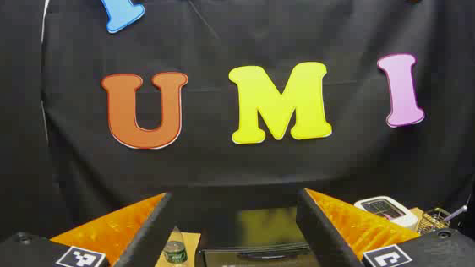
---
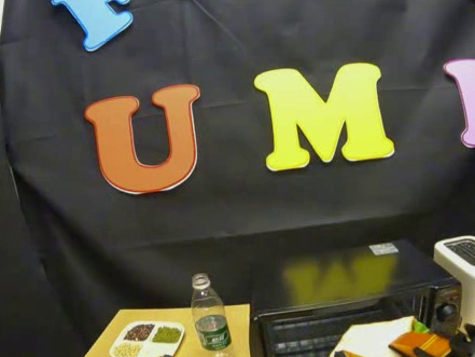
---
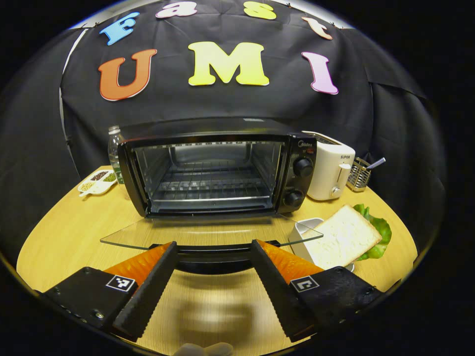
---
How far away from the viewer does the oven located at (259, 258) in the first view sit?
approximately 44.3 centimeters
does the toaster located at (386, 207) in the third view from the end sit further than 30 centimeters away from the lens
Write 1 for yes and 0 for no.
1
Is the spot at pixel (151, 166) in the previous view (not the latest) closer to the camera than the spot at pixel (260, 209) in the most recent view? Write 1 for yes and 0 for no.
0
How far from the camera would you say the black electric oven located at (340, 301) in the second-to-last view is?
approximately 41.0 centimeters
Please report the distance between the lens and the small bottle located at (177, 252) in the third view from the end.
approximately 56.7 centimeters
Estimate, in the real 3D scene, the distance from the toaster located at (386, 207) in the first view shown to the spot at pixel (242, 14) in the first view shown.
approximately 78.4 centimeters
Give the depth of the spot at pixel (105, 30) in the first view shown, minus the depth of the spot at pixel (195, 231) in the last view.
53.8 centimeters
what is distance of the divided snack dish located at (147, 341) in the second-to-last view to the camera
approximately 60.1 centimeters
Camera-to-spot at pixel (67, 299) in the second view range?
approximately 84.5 centimeters
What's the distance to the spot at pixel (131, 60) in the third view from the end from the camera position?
approximately 82.5 centimeters
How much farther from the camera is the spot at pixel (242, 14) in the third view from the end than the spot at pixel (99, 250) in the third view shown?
62.3 centimeters
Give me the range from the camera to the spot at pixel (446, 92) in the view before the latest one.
approximately 76.6 centimeters
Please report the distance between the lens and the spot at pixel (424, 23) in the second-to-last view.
approximately 76.4 centimeters
